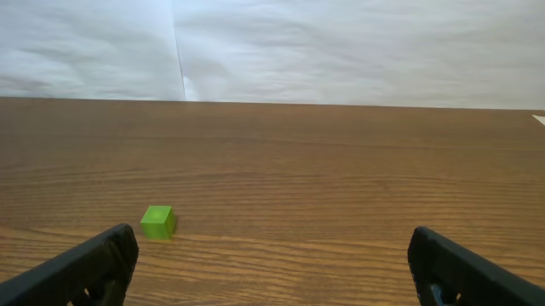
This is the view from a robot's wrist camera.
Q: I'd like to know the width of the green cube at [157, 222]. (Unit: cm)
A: 3.8 centimeters.
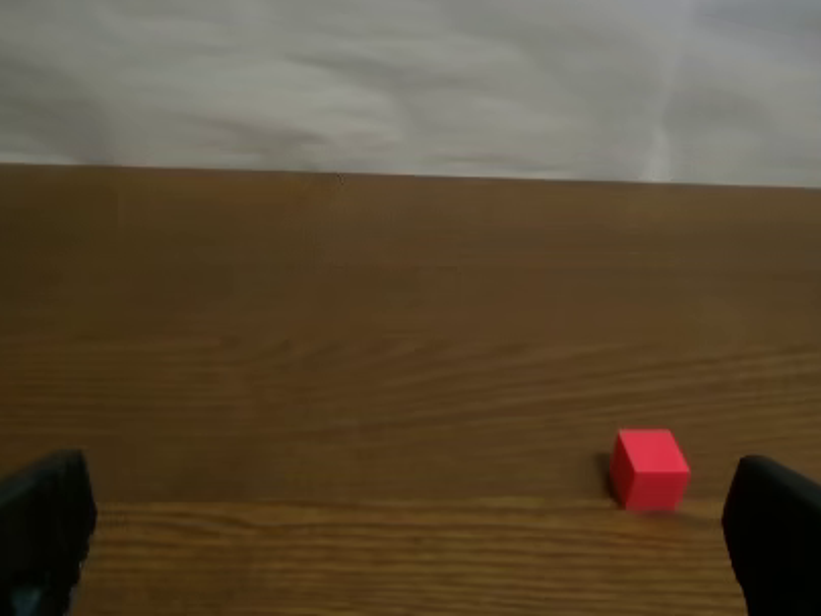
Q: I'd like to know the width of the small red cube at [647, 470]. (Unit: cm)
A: 3.5 centimeters.
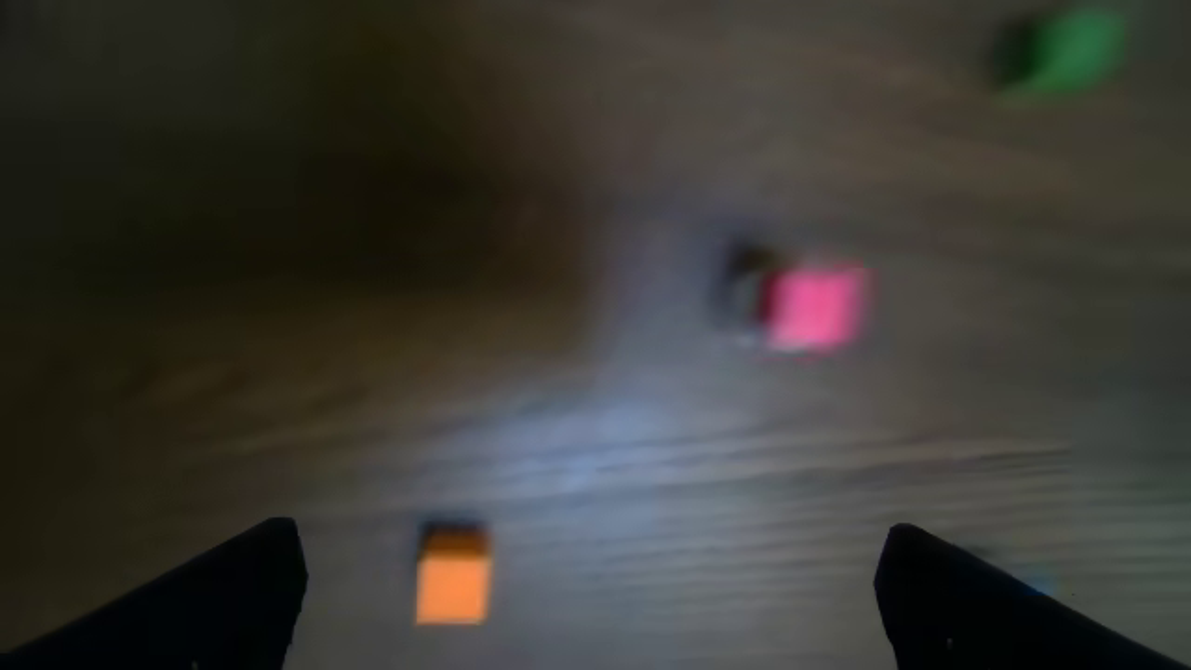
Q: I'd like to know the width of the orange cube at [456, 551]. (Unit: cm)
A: 2.7 centimeters.
